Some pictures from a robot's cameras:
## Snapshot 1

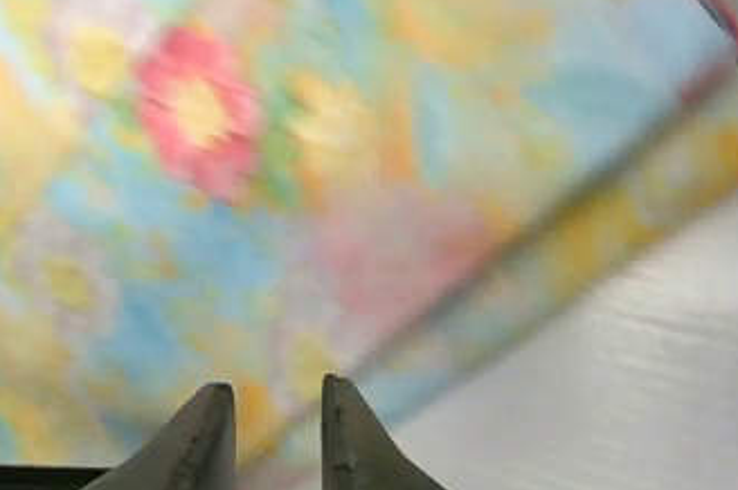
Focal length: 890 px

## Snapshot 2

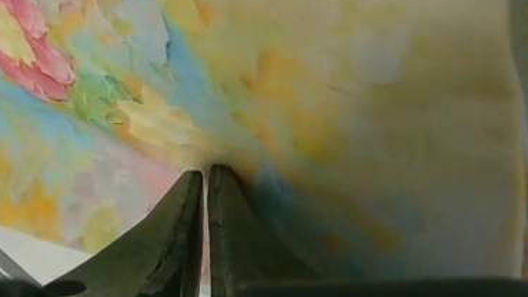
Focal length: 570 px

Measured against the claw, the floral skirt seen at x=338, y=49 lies right.
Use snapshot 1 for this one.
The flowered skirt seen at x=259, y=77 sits 12.1 cm from the gripper's fingertips.
